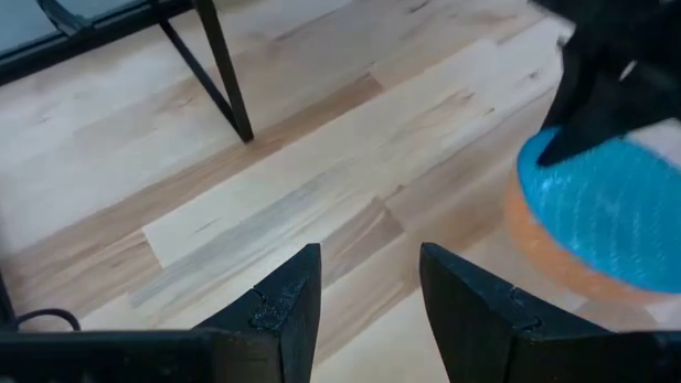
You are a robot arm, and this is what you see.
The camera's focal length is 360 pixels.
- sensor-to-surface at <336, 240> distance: 31 cm
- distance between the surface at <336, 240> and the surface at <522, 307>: 25 cm
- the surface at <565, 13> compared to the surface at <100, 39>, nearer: the surface at <565, 13>
